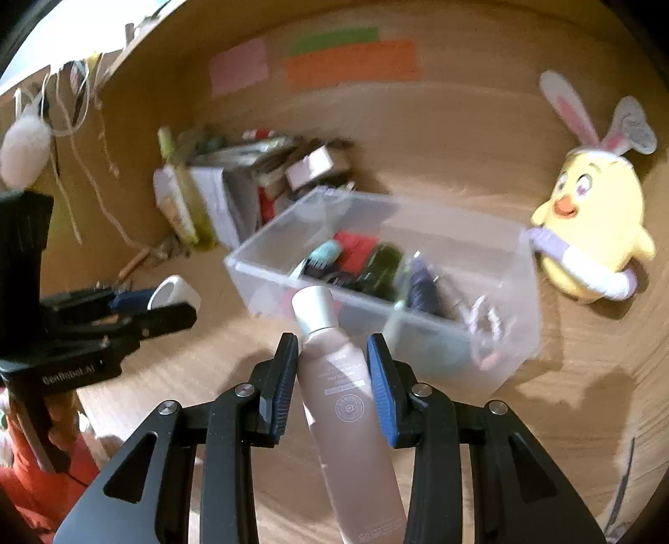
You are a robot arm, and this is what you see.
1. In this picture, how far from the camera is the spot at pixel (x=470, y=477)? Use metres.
0.120 m
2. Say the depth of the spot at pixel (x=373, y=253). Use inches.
10.0 in
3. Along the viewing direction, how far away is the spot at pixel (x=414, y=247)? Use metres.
0.300 m
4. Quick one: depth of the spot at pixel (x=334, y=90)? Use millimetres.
315 mm
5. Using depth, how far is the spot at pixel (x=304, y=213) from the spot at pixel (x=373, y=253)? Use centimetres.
10.4 cm
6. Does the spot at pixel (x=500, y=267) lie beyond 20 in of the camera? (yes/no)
no
